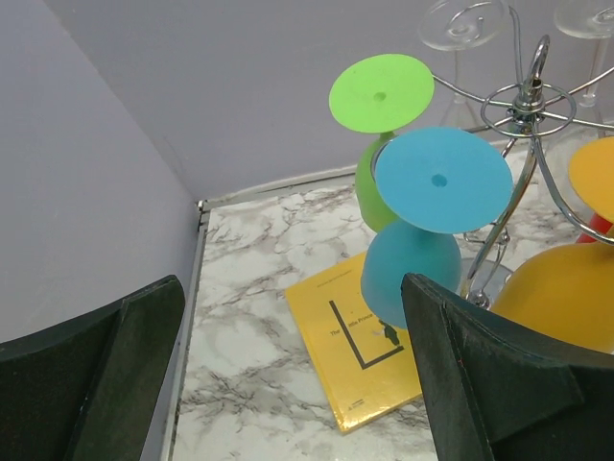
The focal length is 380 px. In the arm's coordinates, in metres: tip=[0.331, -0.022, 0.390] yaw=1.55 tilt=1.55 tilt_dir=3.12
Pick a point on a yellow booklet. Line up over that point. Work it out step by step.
Yellow booklet: pixel (361, 355)
Where the gripper would land: (374, 449)
Error right in the image ≈ -0.005 m
Error up in the image ≈ 0.105 m
Image right, in the arm's axes = (cos(yaw), sin(yaw)) = (cos(1.55), sin(1.55)) = (0.021, 1.000)
Image up, in the arm's axes = (-sin(yaw), cos(yaw)) = (-1.000, 0.021)
Move = error right × image right + error up × image up = -0.005 × (0.021, 1.000) + 0.105 × (-1.000, 0.021) = (-0.105, -0.003) m
Target = tip + move = (0.331, -0.022) + (-0.105, -0.003) = (0.226, -0.025) m
Length of the move = √((-0.105)² + (-0.003)²) = 0.105 m
Lined up before moving (within 0.02 m)? 0.105 ≥ 0.02, so no
